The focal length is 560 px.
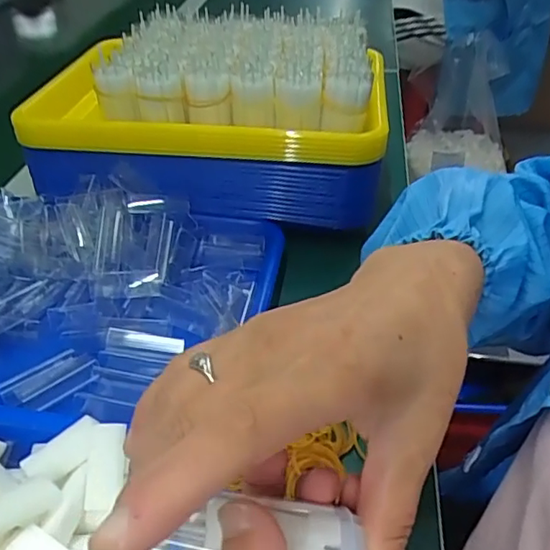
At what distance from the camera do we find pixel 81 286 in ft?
1.449

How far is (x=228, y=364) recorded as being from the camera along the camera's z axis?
0.636 ft

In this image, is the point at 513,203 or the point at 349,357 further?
the point at 513,203

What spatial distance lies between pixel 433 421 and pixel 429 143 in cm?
178.6

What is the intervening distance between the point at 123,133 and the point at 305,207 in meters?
0.171

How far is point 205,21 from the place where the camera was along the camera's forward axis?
0.617m

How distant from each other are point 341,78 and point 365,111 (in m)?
0.033

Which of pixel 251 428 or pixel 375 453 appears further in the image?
pixel 375 453

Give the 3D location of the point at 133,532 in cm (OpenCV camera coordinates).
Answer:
(-3.3, 6.1, 13.0)

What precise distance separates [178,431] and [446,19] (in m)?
1.693

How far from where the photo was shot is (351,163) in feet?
1.533

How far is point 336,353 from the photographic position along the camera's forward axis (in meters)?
0.176

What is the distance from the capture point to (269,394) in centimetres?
15.9

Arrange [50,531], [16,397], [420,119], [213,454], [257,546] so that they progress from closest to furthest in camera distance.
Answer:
[213,454], [257,546], [50,531], [16,397], [420,119]

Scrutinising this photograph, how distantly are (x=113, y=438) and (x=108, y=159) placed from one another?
27.2 centimetres

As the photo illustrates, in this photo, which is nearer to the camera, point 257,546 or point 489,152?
point 257,546

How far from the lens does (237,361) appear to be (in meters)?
0.192

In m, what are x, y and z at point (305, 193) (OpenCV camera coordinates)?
(0.027, -0.072, 0.495)

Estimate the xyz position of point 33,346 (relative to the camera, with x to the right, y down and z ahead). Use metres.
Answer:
(-0.185, 0.055, 0.422)

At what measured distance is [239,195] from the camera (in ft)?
1.655

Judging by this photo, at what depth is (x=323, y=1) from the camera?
1.306 meters

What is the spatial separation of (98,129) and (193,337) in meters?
0.201

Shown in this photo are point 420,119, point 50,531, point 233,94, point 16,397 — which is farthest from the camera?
point 420,119
